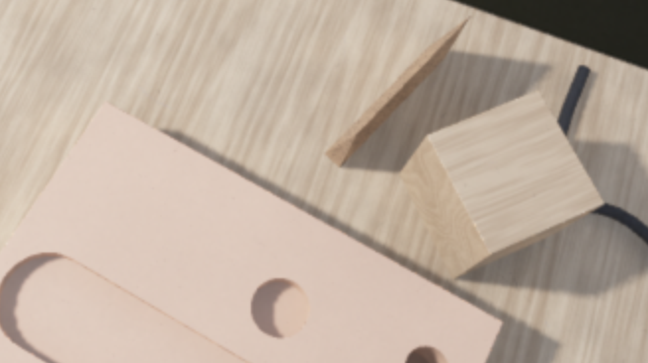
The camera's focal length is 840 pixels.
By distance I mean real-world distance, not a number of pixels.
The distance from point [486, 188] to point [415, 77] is 0.07m.
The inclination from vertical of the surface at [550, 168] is 90 deg.
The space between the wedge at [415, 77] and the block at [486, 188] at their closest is 0.02m.
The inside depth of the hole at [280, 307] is 0.01m.
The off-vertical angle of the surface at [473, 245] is 1 deg.
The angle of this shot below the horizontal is 71 deg.
